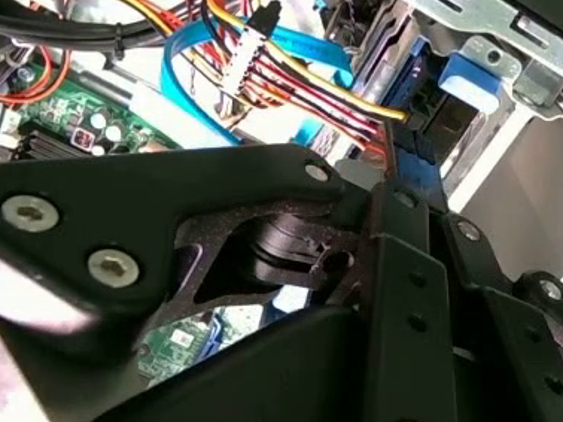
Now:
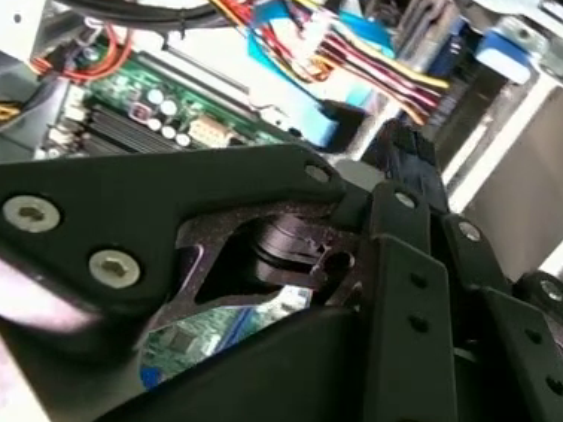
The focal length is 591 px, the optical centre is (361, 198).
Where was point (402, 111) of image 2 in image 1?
[354, 147]
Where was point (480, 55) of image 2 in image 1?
[443, 82]
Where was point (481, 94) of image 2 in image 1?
[447, 127]
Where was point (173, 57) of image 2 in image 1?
[118, 77]
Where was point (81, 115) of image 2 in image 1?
[14, 142]
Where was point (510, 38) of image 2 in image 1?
[477, 61]
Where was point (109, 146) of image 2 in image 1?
hidden
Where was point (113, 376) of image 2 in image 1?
on the gripper
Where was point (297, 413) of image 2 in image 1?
on the gripper
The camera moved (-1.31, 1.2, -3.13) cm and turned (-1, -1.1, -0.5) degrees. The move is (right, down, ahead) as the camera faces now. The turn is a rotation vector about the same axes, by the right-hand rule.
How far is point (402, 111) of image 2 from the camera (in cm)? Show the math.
Match in image 1: (354, 147)
Lens distortion: small
Corrected for the turn = (354, 147) rotated by (1, 1.1, 0.5) degrees = (366, 137)
Disparity in x = 366 - 402 = -36 px
Pixels from centre = 366 - 361 = 5 px
Depth = (focal length * move right - pixels from centre * move ahead) / disparity = (591 * (-1.31) - 5 * (-3.13)) / (-36) = (-774.21 - (-15.65)) / (-36) = -758.56 / (-36) = 21.1 cm
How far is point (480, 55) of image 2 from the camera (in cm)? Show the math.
Match in image 1: (443, 82)
Lens distortion: small
Corrected for the turn = (443, 82) rotated by (1, 1.1, 0.5) degrees = (456, 72)
Disparity in x = 456 - 480 = -24 px
Pixels from centre = 456 - 361 = 95 px
Depth = (focal length * move right - pixels from centre * move ahead) / disparity = (591 * (-1.31) - 95 * (-3.13)) / (-24) = (-774.21 - (-297.35)) / (-24) = -476.86 / (-24) = 19.9 cm
